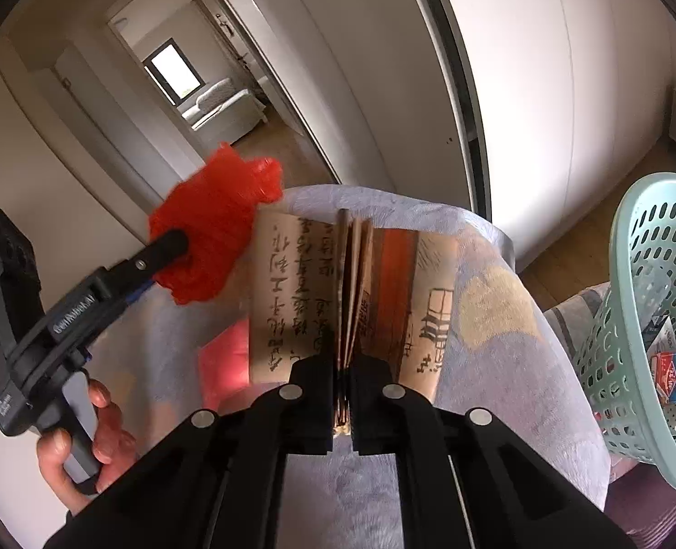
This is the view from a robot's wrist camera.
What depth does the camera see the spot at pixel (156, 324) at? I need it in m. 0.232 meters or so.
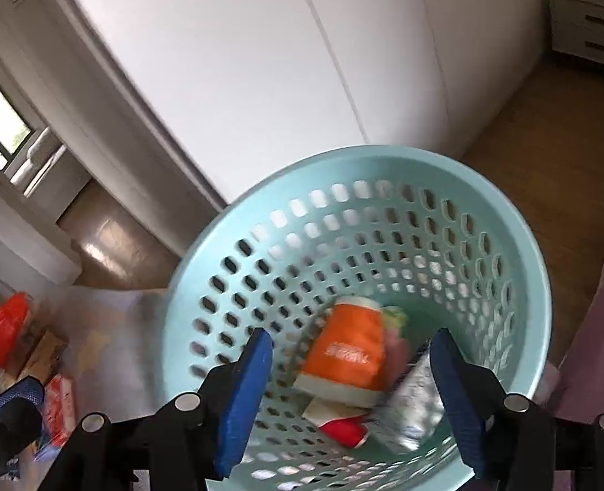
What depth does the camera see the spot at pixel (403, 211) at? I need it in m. 0.269 meters or so.
